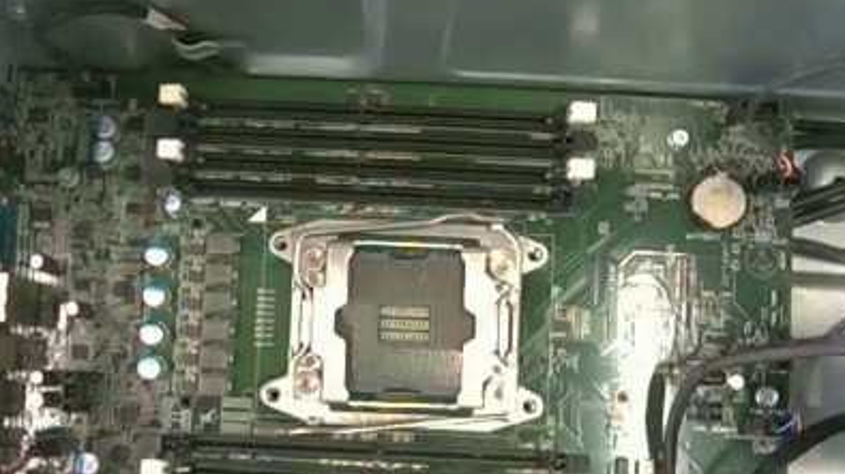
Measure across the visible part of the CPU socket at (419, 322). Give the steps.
Actual size ≈ 8.4 cm
Edges: (290, 319), (517, 326)
Size in pixels = √((517 - 290)² + (326 - 319)²) = 227 px
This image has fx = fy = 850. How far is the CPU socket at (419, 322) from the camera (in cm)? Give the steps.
Depth = focal length · actual size / size in pixels = 850 · 8.4 / 227 = 31.5 cm
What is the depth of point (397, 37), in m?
0.29
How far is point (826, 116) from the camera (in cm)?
32.7
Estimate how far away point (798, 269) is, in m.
0.33
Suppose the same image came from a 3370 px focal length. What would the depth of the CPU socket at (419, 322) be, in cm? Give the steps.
Depth = focal length · actual size / size in pixels = 3370 · 8.4 / 227 = 124.7 cm
